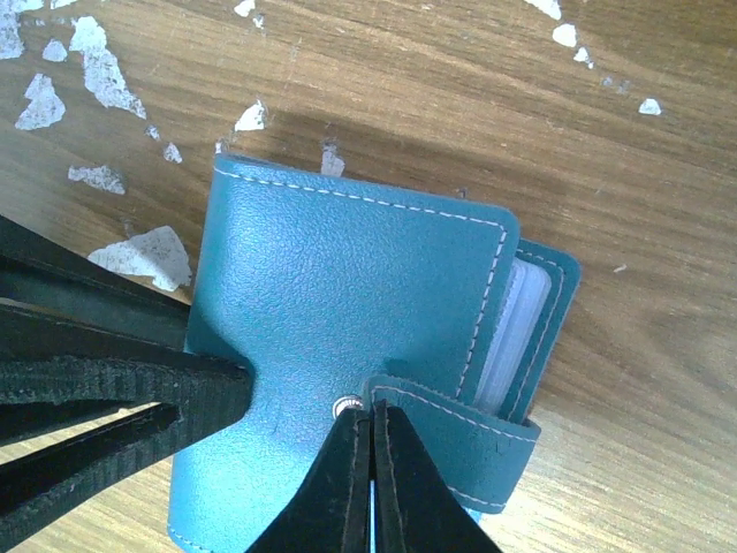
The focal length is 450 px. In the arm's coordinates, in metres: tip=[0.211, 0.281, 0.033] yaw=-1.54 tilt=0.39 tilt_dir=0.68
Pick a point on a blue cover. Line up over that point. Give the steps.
Blue cover: at (351, 288)
Going straight down, the gripper lands at: (393, 390)
Error right in the picture ≈ -0.005 m
Error up in the picture ≈ 0.031 m
Picture right, in the arm's axes = (cos(yaw), sin(yaw)) = (cos(-1.54), sin(-1.54)) = (0.031, -1.000)
Picture up, in the arm's axes = (-sin(yaw), cos(yaw)) = (1.000, 0.031)
Move = error right * picture right + error up * picture up = -0.005 * (0.031, -1.000) + 0.031 * (1.000, 0.031) = (0.031, 0.006) m
New position = tip + move = (0.211, 0.281) + (0.031, 0.006) = (0.242, 0.287) m
Distance to move = sqrt(0.031^2 + 0.006^2) = 0.032 m
Already lined up (within 0.02 m)? 0.032 >= 0.02, so no
